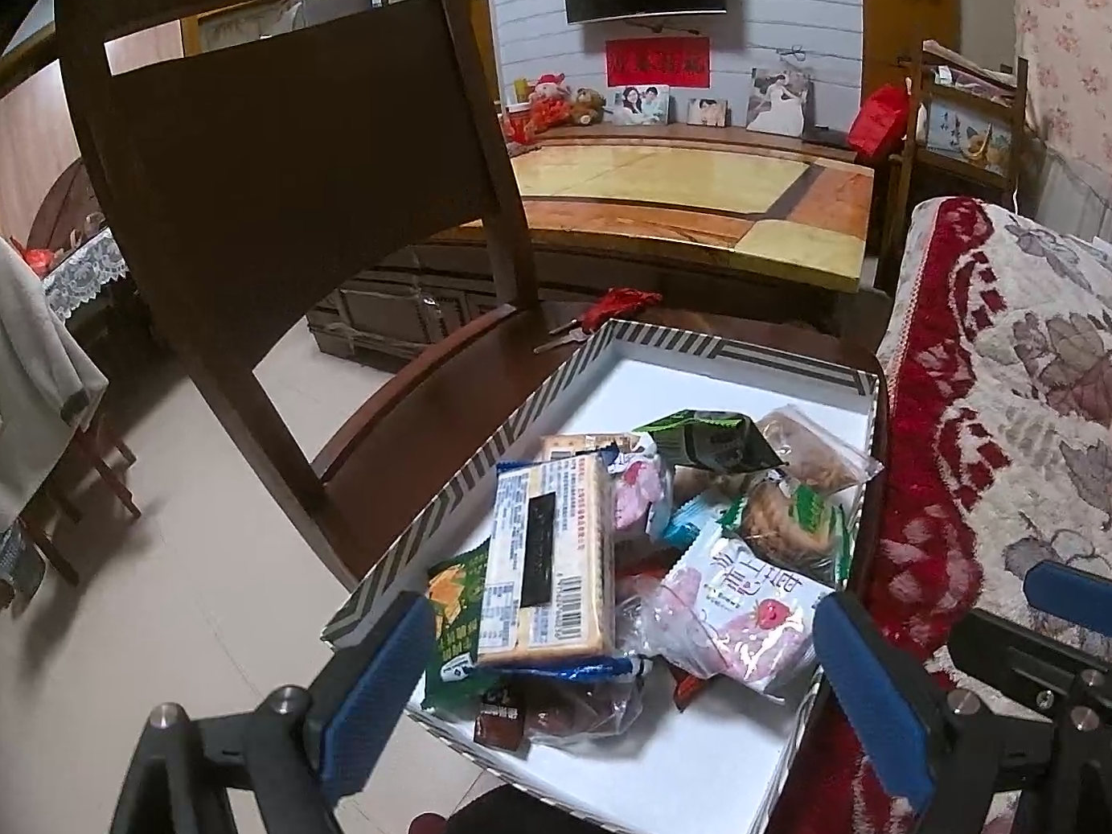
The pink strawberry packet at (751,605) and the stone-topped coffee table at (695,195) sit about 76.0 centimeters from each other.
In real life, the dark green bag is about 6.2 centimeters long.
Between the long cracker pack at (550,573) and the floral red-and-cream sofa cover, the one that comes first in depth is the long cracker pack.
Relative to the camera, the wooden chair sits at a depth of 26.8 centimeters.
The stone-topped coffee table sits 75.5 centimeters from the camera.
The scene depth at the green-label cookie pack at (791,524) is 22.7 centimeters.
